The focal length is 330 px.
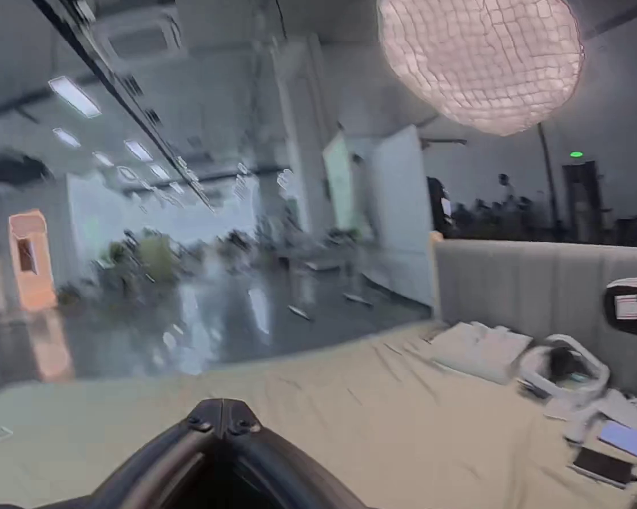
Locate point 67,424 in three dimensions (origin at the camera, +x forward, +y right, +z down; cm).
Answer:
(79.8, -84.8, 62.1)

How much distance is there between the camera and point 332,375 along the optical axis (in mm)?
1170

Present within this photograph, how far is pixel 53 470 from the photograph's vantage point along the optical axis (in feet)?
1.709

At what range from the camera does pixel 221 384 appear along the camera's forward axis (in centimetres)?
119.8

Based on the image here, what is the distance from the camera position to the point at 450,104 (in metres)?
1.324

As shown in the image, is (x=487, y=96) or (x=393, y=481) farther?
(x=487, y=96)

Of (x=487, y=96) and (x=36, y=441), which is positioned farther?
(x=487, y=96)

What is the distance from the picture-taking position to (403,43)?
3.882 feet

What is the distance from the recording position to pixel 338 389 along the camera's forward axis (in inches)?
40.64

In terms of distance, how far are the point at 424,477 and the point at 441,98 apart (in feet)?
4.620

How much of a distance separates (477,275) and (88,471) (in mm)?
1484

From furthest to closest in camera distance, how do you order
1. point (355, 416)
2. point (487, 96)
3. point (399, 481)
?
point (487, 96)
point (355, 416)
point (399, 481)

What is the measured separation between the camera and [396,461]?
2.017 feet

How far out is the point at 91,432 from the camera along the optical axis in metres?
0.761

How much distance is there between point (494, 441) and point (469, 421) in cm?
10.9

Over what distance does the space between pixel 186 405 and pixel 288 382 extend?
0.386 meters

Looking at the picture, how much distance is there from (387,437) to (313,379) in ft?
1.569

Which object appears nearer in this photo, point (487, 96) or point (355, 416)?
point (355, 416)

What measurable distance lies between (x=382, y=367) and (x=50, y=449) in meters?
1.169

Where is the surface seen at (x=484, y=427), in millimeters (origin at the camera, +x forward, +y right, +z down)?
(666, 427, 401)

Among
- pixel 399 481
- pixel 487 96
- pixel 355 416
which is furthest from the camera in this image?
pixel 487 96

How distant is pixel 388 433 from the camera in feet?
2.393

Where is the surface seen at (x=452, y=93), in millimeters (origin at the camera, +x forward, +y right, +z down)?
(1271, 623, -686)
